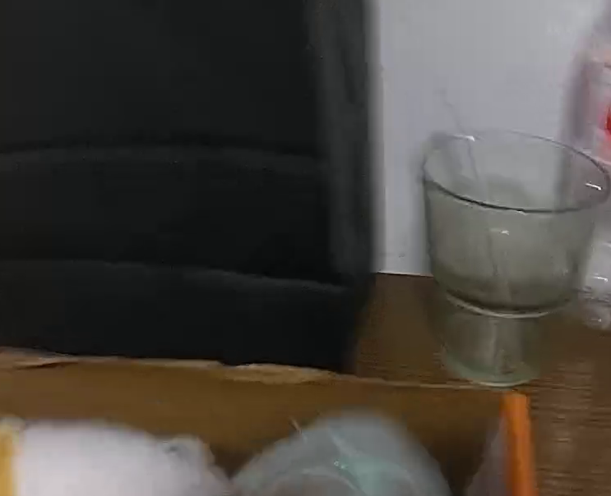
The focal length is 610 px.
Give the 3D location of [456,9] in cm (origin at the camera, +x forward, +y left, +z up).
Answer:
(29.0, -7.3, 12.4)

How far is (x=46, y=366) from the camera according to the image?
0.230m

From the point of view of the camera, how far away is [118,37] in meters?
0.229

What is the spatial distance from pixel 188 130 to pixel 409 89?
5.17 inches

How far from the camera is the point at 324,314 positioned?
0.886 feet

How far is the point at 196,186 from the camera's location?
255 mm

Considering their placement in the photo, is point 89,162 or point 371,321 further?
point 371,321

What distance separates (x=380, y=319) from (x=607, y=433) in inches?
5.55

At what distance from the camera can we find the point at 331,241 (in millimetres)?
252

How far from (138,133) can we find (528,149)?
0.628 feet

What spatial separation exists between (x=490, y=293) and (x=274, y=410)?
0.355 ft

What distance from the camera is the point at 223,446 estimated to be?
22.7 centimetres

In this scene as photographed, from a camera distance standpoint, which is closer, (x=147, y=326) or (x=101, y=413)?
(x=101, y=413)

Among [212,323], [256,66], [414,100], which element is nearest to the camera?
[256,66]

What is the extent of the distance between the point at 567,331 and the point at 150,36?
0.259 m

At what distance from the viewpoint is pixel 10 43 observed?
24.1 centimetres

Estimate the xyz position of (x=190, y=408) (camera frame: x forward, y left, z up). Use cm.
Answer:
(22.2, 4.4, -5.9)

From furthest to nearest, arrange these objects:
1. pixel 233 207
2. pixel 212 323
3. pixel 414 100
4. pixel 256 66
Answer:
pixel 414 100 → pixel 212 323 → pixel 233 207 → pixel 256 66

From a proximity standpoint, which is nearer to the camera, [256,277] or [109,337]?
[256,277]

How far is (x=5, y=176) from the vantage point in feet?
0.914

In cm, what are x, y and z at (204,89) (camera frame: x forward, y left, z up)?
(23.1, 3.9, 6.2)

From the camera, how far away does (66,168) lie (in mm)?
269

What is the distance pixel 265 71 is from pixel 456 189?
0.360 ft
